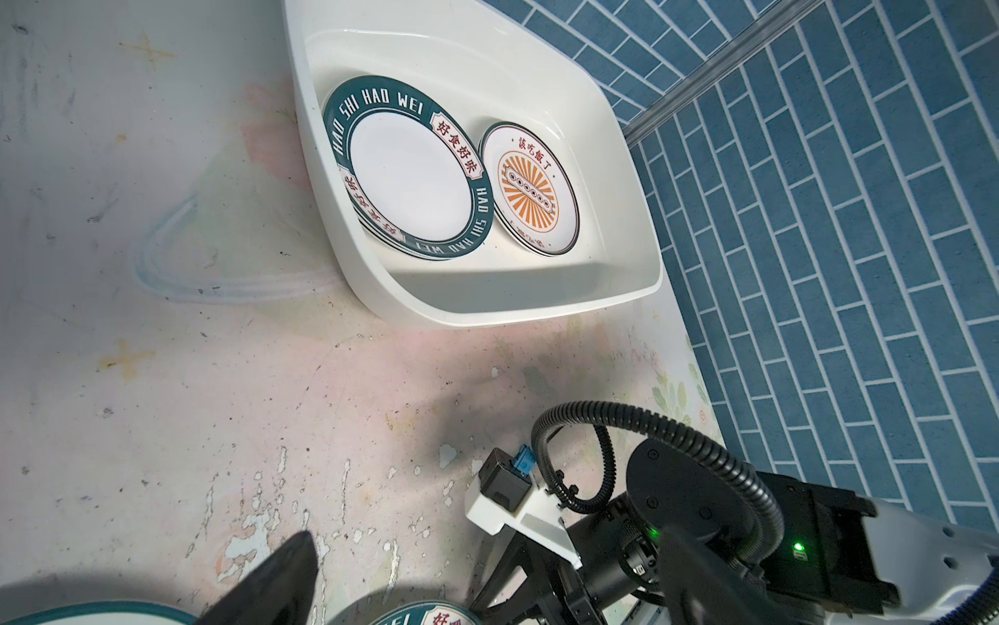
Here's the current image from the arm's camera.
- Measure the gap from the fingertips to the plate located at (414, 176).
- About 331 millimetres.
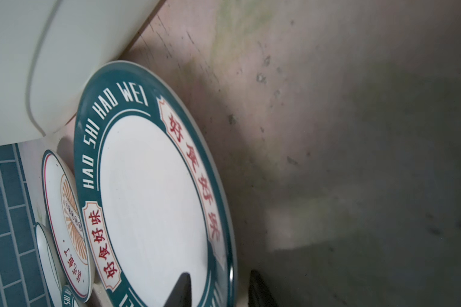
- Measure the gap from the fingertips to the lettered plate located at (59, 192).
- About 305 millimetres.
